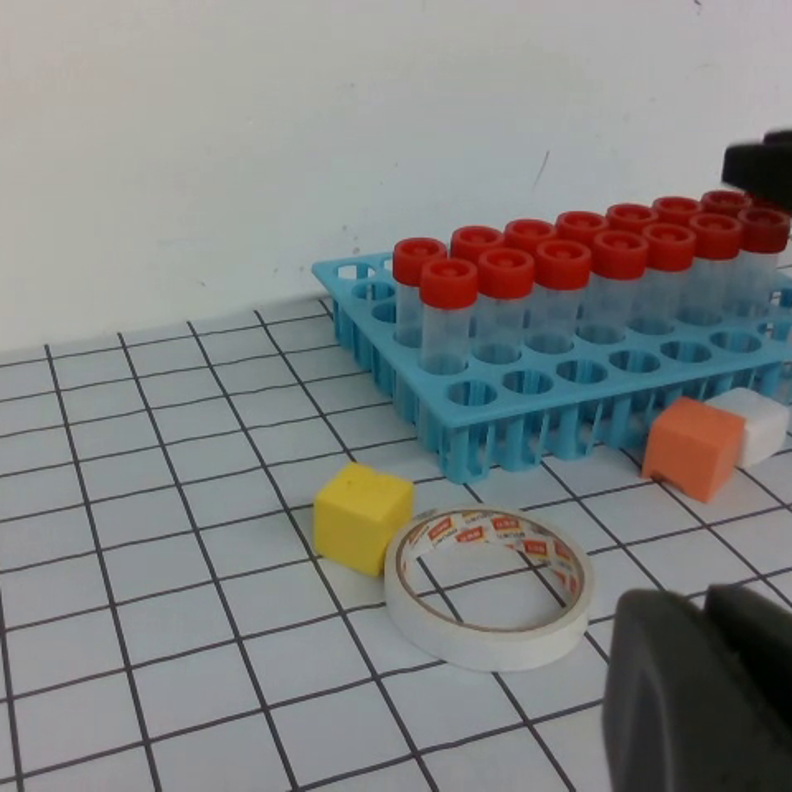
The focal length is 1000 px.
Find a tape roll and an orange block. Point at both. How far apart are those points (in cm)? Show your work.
Tape roll: at (476, 647), depth ≈ 41.9 cm
Orange block: at (695, 441), depth ≈ 50.6 cm
Gap across the image ≈ 14.9 cm
Depth gap = 50.6 - 41.9 = 8.7 cm
Total distance = √(gap across the image² + depth gap²) = √(14.9² + 8.7²) = 17.3 cm
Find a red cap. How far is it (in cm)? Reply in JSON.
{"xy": [416, 251], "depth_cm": 53.9}
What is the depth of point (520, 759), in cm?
38.6
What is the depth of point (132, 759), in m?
0.385
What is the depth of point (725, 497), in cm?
52.8
